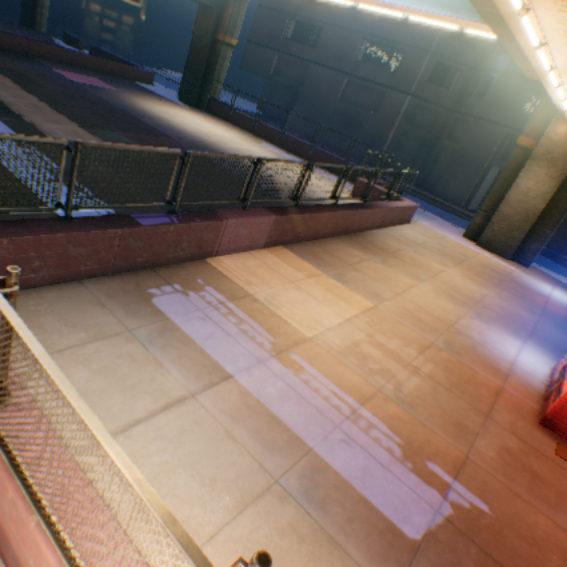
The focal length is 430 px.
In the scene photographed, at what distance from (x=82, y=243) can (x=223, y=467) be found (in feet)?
13.4

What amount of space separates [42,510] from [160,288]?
5.10m

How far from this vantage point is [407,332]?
32.6 ft

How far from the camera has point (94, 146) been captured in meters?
6.42

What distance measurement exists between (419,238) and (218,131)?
516 inches

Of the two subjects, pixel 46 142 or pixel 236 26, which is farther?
pixel 236 26

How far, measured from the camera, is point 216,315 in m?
7.59

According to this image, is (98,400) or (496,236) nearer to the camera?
(98,400)

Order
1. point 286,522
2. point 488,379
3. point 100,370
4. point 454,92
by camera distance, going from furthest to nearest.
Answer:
1. point 454,92
2. point 488,379
3. point 100,370
4. point 286,522

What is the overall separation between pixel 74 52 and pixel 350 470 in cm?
3141

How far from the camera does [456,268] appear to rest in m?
16.2

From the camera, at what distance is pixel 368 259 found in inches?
532

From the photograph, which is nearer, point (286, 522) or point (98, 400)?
point (286, 522)

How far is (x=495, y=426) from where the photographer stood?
797 cm

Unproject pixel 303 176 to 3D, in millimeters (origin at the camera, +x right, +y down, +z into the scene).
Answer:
(514, -2998, 11961)

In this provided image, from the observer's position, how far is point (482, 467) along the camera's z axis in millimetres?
6828

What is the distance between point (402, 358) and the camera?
883 centimetres

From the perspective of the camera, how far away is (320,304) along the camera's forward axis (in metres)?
9.54

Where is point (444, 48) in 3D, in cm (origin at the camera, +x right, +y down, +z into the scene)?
(1124, -1665, 3111)

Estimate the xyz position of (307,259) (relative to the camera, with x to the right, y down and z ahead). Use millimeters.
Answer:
(598, -665, 11634)

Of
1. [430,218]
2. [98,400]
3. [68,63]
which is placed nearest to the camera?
[98,400]

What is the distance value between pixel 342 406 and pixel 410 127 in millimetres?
31265

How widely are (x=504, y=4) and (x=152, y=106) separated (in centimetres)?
2118
